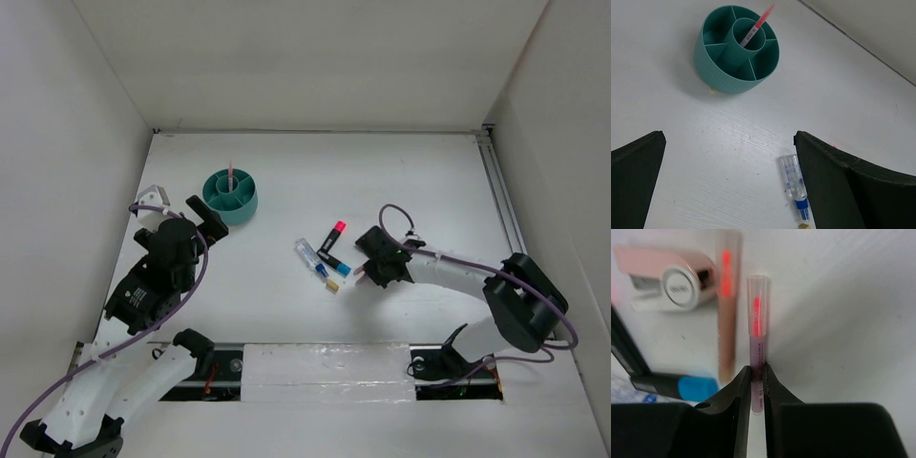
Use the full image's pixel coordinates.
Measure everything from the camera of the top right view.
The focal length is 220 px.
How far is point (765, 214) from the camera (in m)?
0.417
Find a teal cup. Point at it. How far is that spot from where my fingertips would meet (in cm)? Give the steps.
Where the fingertips would meet: pixel (729, 136), depth ≈ 14.9 cm
Teal cup: pixel (720, 78), depth ≈ 37.4 cm
Forward = object depth - fingertip depth = 37.4 - 14.9 = 22.5 cm
Right of the fingertips ≈ -2.5 cm
Down from the fingertips ≈ -7.4 cm
Distance = √(forward² + right² + down²) = √(22.5² + (-2.5)² + (-7.4)²) = 23.8 cm
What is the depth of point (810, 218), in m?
0.450
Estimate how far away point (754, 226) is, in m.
0.403
